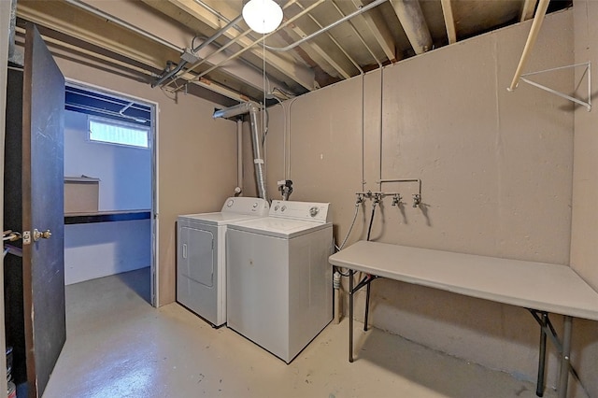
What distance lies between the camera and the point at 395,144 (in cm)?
201

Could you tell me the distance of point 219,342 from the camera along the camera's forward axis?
1931mm

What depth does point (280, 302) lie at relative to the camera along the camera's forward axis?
1708mm

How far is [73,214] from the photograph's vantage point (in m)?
2.70

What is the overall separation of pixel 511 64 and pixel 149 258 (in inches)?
197

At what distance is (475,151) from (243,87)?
254cm

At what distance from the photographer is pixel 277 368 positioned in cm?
165

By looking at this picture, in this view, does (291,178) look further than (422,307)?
Yes

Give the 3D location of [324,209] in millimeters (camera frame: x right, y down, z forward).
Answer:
(242, 101, 2182)

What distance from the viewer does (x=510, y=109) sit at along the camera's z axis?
1.56 m

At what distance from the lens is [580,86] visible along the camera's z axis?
1312 mm

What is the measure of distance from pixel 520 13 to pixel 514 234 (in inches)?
61.4

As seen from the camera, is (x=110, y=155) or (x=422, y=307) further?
(x=110, y=155)

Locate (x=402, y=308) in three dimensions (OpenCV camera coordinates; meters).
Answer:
(0.89, 0.95, 2.00)

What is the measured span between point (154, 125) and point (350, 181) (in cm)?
211

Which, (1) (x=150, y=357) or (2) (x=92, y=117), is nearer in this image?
(1) (x=150, y=357)

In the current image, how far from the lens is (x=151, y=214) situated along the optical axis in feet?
8.07

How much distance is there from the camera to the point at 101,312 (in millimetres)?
2355

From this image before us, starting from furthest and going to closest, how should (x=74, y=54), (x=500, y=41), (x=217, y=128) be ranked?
(x=217, y=128)
(x=74, y=54)
(x=500, y=41)

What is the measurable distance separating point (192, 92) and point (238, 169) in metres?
1.07

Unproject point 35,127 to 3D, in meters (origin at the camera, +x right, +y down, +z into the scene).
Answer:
(-1.47, -0.40, 1.29)

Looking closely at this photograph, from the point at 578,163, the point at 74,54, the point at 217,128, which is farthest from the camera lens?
the point at 217,128

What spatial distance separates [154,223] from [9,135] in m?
1.23
